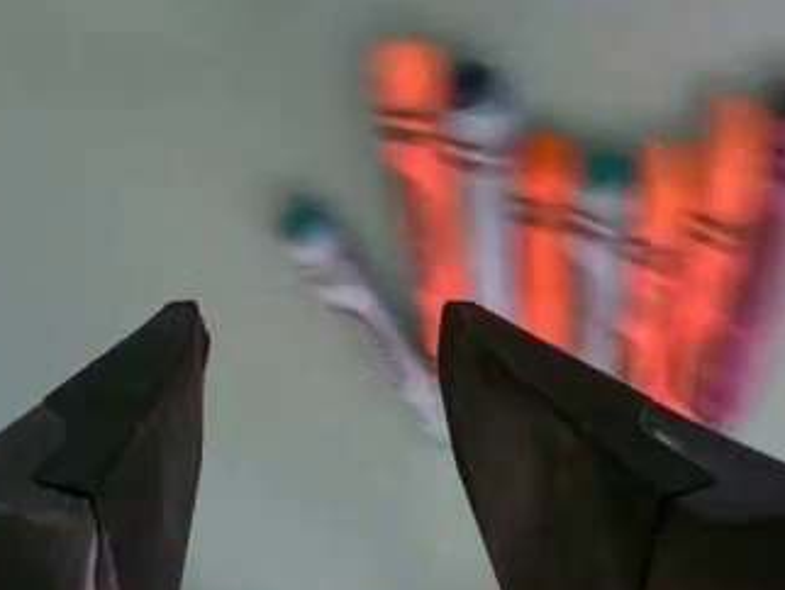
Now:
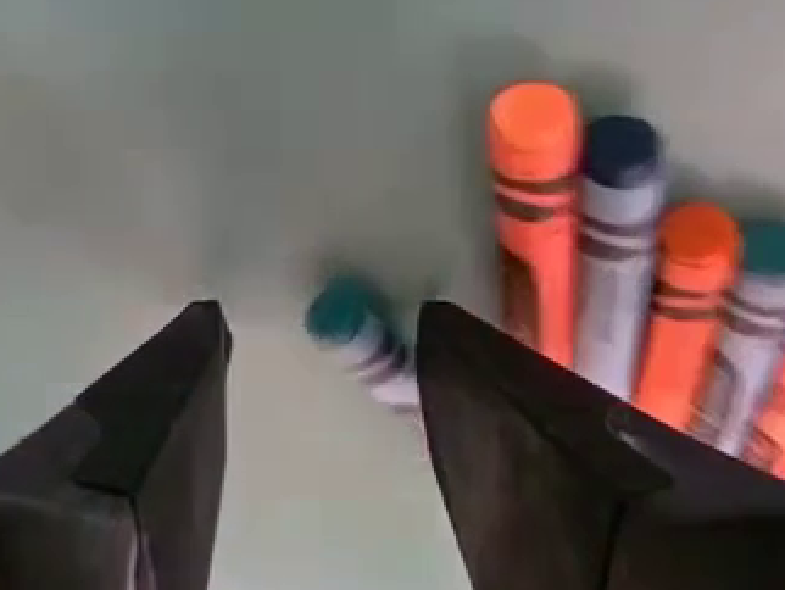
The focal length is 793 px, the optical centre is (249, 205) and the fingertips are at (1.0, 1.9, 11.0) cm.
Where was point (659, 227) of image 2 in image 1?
[515, 151]
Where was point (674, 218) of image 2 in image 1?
[529, 144]
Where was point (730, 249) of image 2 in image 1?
[571, 170]
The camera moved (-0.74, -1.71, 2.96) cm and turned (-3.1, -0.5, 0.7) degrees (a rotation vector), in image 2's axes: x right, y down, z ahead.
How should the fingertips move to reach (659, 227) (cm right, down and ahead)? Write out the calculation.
Same point in image 1: (515, 151)
Lens distortion: small
With the camera's turn undone = (515, 151) rotated by (3.1, 0.5, -0.7) degrees = (523, 104)
Shift in x = 523 - 659 = -136 px
Pixels from centre = 523 - 249 = 274 px
Depth = (focal length * move right - pixels from centre * move ahead) / shift = (793 * (-0.74) - 274 * 2.96) / (-136) = (-586.82 - 811.04) / (-136) = -1397.86 / (-136) = 10.3 cm
Right of the camera = (x - centre x) * depth / focal length = (659 - 249) * 10.3 / 793 = 5.3 cm
Down from the camera = (y - centre y) * depth / focal length = (227 - 205) * 10.3 / 793 = 0.3 cm
From the fingertips = (right, down, depth) - fingertips = (5.3, 0.3, 10.3) - (1.0, 1.9, 11.0) = (4.3, -1.6, -0.7) cm
Between the fingers? maybe
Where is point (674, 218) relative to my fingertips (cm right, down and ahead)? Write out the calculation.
Same point in image 1: (529, 144)
Lens distortion: small
With the camera's turn undone = (529, 144) rotated by (3.1, 0.5, -0.7) degrees = (537, 97)
Shift in x = 537 - 674 = -137 px
Pixels from centre = 537 - 249 = 288 px
Depth = (focal length * move right - pixels from centre * move ahead) / shift = (793 * (-0.74) - 288 * 2.96) / (-137) = (-586.82 - 852.48) / (-137) = -1439.3 / (-137) = 10.5 cm
Right of the camera = (x - centre x) * depth / focal length = (674 - 249) * 10.5 / 793 = 5.6 cm
Down from the camera = (y - centre y) * depth / focal length = (218 - 205) * 10.5 / 793 = 0.2 cm
From the fingertips = (right, down, depth) - fingertips = (5.6, 0.2, 10.5) - (1.0, 1.9, 11.0) = (4.6, -1.7, -0.5) cm
Between the fingers? maybe
